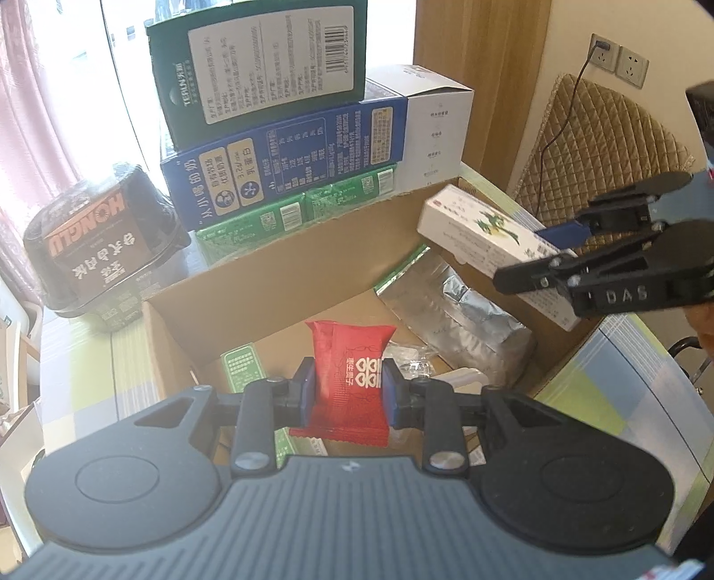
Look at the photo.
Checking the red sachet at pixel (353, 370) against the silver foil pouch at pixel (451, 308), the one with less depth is the red sachet.
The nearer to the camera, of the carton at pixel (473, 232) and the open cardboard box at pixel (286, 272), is the carton.
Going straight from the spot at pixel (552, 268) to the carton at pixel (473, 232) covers 0.057 m.
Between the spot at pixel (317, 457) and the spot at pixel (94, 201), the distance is 0.331 m.
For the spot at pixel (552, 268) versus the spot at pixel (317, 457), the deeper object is the spot at pixel (552, 268).
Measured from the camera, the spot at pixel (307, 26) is 0.227 m away.
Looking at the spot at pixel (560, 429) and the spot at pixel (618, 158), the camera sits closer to the spot at pixel (560, 429).
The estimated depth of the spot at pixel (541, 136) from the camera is 0.745 m.
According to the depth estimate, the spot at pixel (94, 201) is 0.249 m from the camera.
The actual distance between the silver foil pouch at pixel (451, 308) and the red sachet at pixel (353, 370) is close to 0.206 m.
